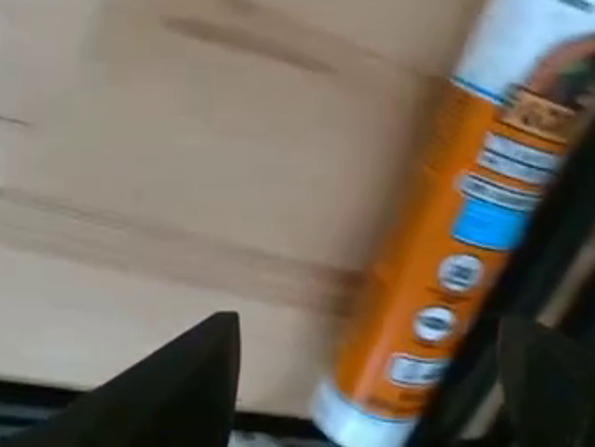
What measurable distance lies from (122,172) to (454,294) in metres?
0.140

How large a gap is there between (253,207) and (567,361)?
7.19 inches

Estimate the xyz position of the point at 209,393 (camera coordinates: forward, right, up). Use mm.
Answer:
(76, -12, -22)

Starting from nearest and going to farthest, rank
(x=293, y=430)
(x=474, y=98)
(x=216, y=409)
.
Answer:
(x=216, y=409), (x=474, y=98), (x=293, y=430)

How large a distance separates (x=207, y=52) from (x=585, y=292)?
217 millimetres

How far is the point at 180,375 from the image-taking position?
0.237 feet

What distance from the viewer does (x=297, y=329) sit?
28.4 cm

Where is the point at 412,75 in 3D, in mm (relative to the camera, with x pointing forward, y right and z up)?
(234, 47, 61)

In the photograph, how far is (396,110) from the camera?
0.241m

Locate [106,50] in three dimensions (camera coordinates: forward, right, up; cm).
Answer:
(20.9, -6.8, 6.2)

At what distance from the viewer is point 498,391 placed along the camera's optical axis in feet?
0.997

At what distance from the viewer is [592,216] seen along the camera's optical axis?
0.832ft

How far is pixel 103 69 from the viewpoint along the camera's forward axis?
0.695ft

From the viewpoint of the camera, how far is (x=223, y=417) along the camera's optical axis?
8.4 centimetres

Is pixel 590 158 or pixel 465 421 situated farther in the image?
pixel 465 421

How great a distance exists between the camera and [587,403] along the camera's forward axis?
0.233 feet

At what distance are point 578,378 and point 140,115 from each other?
18.8cm

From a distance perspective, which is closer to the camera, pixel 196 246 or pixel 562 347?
pixel 562 347

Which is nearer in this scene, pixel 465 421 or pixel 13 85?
pixel 13 85

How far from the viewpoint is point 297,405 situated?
30.4 cm

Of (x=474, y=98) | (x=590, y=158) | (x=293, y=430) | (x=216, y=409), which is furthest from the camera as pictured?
(x=293, y=430)

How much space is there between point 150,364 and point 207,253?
0.180 metres

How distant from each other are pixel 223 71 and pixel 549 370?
6.81 inches
